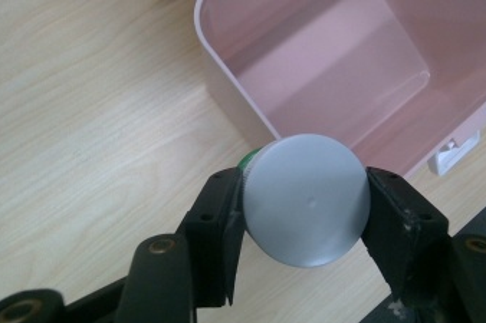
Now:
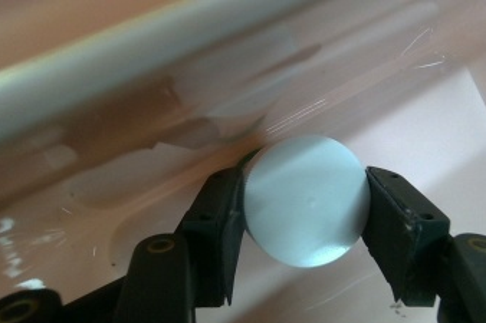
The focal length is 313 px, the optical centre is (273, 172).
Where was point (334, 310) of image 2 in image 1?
[318, 106]
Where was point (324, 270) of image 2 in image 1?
[310, 87]
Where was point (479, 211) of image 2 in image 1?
[388, 54]
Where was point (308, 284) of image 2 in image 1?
[303, 94]
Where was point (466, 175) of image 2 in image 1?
[378, 35]
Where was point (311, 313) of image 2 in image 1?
[307, 108]
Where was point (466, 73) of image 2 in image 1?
out of view
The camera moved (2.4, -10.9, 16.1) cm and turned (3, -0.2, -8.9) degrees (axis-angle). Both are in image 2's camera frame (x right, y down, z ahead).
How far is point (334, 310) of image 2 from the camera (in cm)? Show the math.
Match in image 1: (318, 106)
Lens distortion: small
With the camera's turn undone = (318, 106) rotated by (-3, 0.2, 8.9) degrees = (327, 131)
Disparity in y = 131 − 310 = -179 px
Pixels from centre = 131 − 172 = -41 px
Depth = (focal length × move down − pixels from centre × move ahead) / disparity = (313 × (-10.9) − (-41) × 16.1) / (-179) = (-3411.7 − (-660.1)) / (-179) = -2751.6 / (-179) = 15.4 cm
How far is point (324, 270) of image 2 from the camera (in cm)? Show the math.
Match in image 1: (310, 87)
Lens distortion: small
With the camera's turn undone = (310, 87) rotated by (-3, 0.2, 8.9) degrees = (322, 111)
Disparity in y = 111 − 270 = -159 px
Pixels from centre = 111 − 172 = -61 px
Depth = (focal length × move down − pixels from centre × move ahead) / disparity = (313 × (-10.9) − (-61) × 16.1) / (-159) = (-3411.7 − (-982.1)) / (-159) = -2429.6 / (-159) = 15.3 cm
